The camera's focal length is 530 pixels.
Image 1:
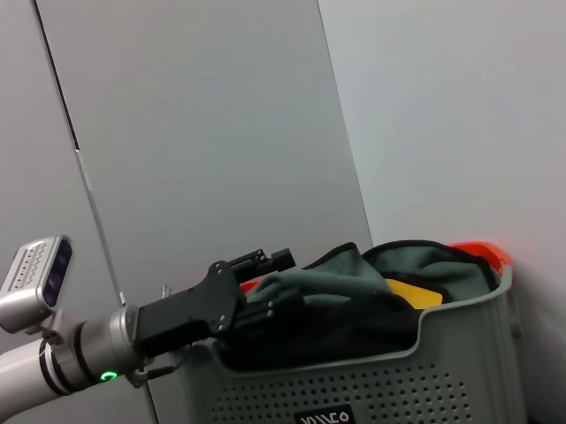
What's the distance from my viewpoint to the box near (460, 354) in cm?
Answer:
45.9cm
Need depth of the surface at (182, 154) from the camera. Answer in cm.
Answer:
75.4cm
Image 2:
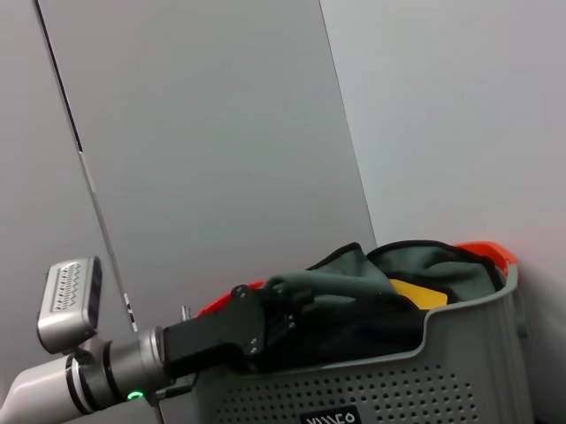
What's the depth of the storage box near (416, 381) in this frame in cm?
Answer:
47.4cm
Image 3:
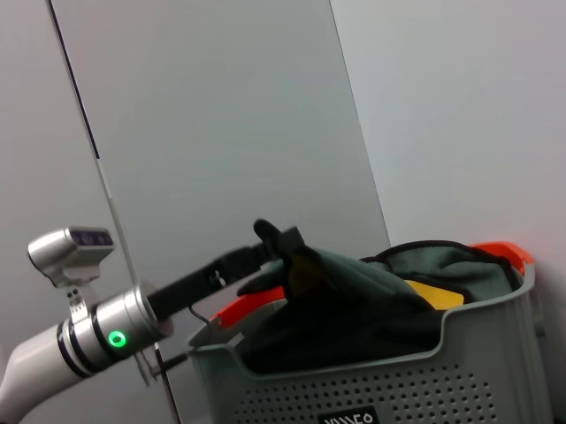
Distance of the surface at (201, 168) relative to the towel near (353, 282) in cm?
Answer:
32.4cm
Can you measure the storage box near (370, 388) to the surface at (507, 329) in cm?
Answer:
12.9cm
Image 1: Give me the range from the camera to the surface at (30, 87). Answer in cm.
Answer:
69.9cm
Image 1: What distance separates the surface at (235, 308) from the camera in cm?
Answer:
46.9cm
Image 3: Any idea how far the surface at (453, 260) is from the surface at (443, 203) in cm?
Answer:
9.4cm
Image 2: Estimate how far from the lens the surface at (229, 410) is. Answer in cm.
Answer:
53.0cm
